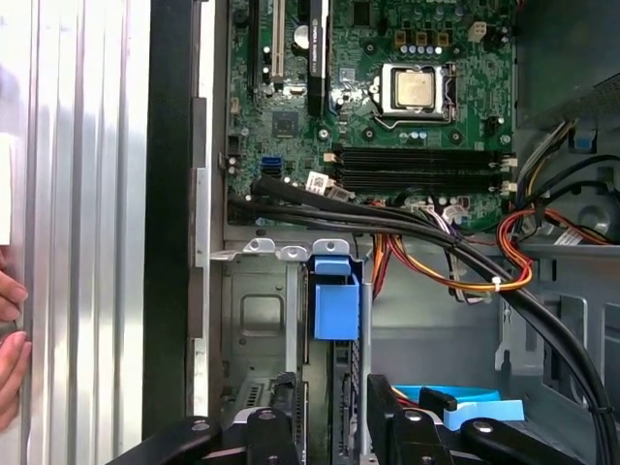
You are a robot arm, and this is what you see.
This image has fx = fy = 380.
Going by depth from the camera, is the point at (484,329) the nearer one relative to the disk near (337,300)?
No.
Along the viewing direction, how far away is the point at (221,333)? Answer in cm.
~33.0 cm.
Which is closer: the point at (157,109), the point at (291,142)?
The point at (157,109).
